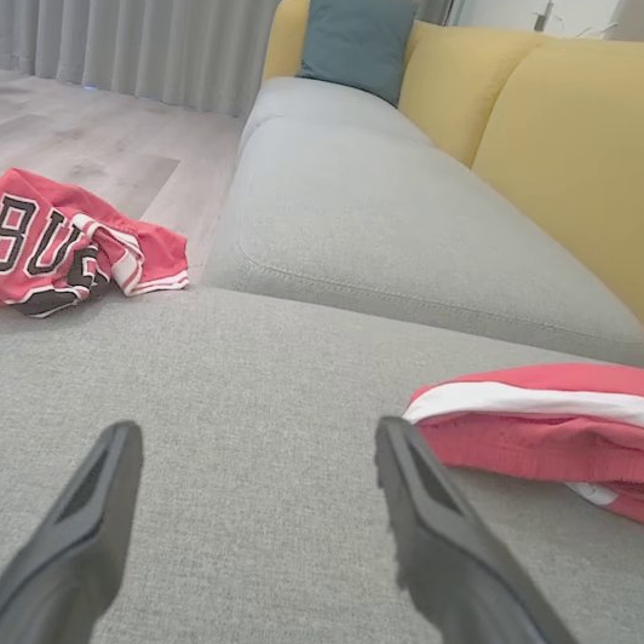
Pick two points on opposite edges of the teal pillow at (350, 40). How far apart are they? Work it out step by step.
True span ≈ 43.2 cm
Edge pixels: (307, 30), (405, 53)
Span in the image = sqrt((405 - 307)^2 + (53 - 30)^2) = 101 px
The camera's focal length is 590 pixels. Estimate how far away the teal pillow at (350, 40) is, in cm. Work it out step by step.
Distance = focal length * true span / span in the image = 590 * 43.2 / 101 = 252.4 cm
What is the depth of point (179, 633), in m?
0.22
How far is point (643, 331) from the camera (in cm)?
74.0
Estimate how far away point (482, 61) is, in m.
1.66
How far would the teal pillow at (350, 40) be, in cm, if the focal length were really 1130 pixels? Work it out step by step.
Distance = focal length * true span / span in the image = 1130 * 43.2 / 101 = 483.3 cm
